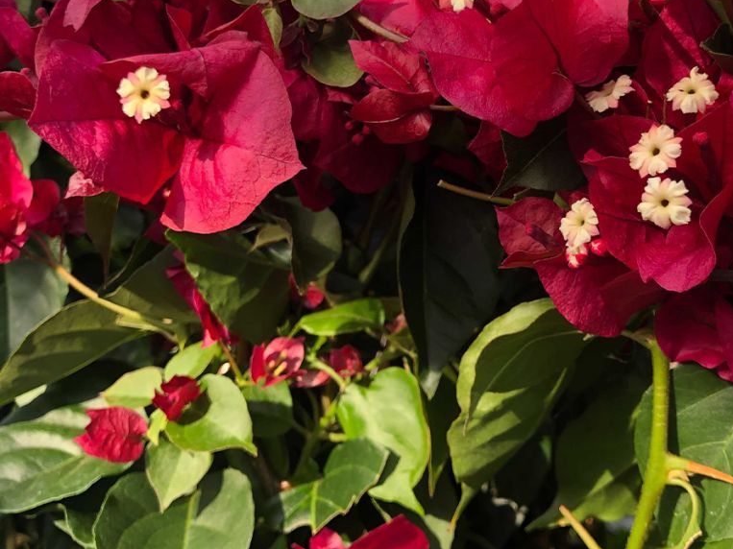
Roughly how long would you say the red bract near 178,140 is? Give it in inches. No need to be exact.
around 3 in
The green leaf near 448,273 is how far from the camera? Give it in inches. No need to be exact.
around 22 in
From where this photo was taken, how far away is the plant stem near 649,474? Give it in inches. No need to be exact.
around 20 in
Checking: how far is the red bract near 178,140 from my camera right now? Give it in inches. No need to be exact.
around 20 in
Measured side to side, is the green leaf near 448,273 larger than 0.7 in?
yes
